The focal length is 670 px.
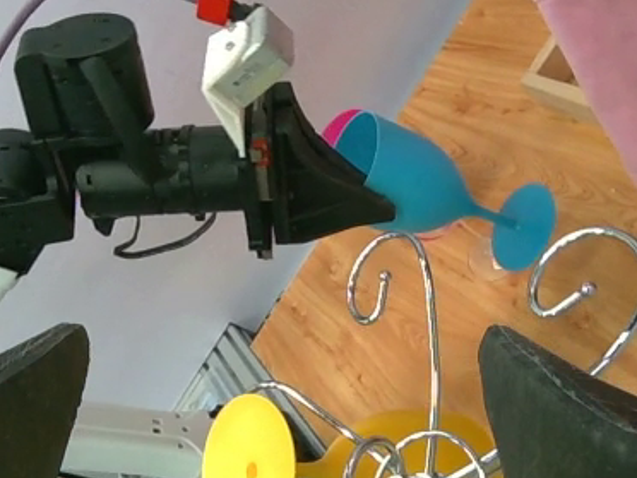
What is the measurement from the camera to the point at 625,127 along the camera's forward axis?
0.394 meters

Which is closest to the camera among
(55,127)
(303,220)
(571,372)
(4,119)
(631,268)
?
(571,372)

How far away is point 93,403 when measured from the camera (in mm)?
612

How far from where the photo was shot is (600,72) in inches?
14.28

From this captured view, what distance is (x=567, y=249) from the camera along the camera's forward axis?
645 mm

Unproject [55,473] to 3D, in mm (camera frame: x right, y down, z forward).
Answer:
(-53, 47, 131)

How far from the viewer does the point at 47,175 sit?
411mm

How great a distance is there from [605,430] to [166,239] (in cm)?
85.4

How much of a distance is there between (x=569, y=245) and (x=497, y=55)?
0.984 feet

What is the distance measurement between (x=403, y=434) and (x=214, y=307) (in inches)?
25.00

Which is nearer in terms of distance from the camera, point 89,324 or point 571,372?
point 571,372

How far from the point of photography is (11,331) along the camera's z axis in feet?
2.808

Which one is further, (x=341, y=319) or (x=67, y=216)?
(x=341, y=319)

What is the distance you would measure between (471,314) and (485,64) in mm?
335

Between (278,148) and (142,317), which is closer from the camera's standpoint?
(278,148)

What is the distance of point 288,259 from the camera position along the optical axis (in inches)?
38.91

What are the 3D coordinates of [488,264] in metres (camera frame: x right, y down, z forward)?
(0.180, 0.028, 0.706)

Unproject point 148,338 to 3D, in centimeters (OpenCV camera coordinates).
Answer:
(-24.6, 14.4, 95.4)

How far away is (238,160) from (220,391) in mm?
622

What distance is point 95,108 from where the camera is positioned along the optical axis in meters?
0.383

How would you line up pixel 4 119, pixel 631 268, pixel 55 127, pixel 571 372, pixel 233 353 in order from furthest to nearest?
pixel 233 353
pixel 4 119
pixel 631 268
pixel 55 127
pixel 571 372

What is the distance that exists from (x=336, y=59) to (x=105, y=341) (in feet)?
1.667

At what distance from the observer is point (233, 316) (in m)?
1.009
